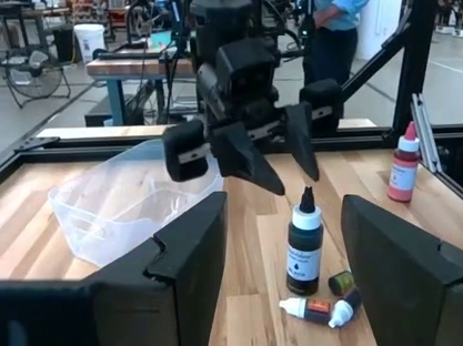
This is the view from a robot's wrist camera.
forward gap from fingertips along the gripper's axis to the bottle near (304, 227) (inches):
8.0
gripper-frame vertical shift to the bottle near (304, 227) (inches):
down: 5.2
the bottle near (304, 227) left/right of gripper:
right
